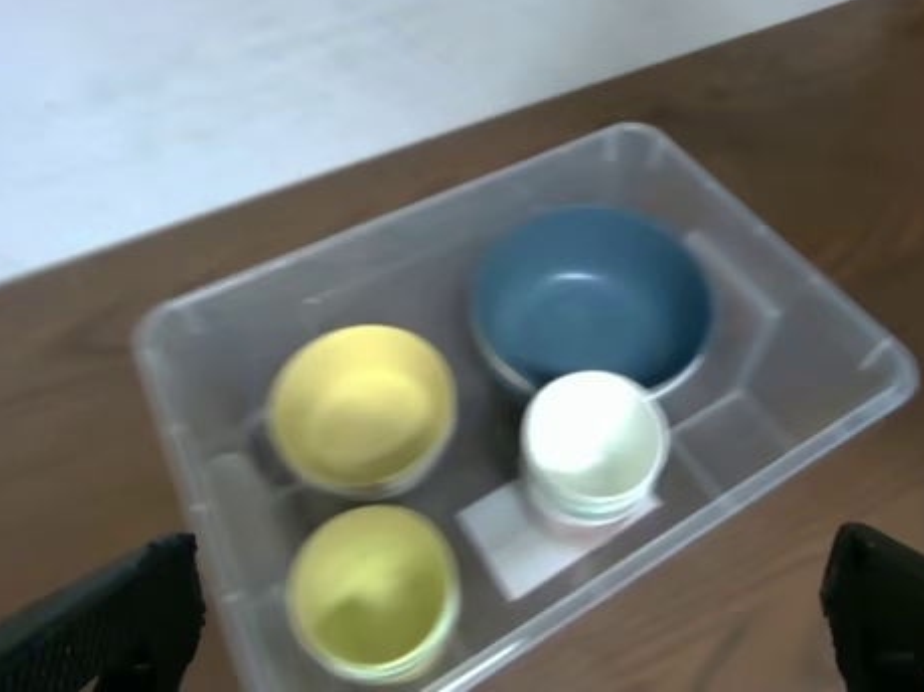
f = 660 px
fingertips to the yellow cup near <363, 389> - 384 mm
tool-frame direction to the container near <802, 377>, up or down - down
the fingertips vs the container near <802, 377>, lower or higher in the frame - lower
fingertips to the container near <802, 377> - 412 mm
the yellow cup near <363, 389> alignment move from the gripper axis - left: 98 mm; down: 170 mm
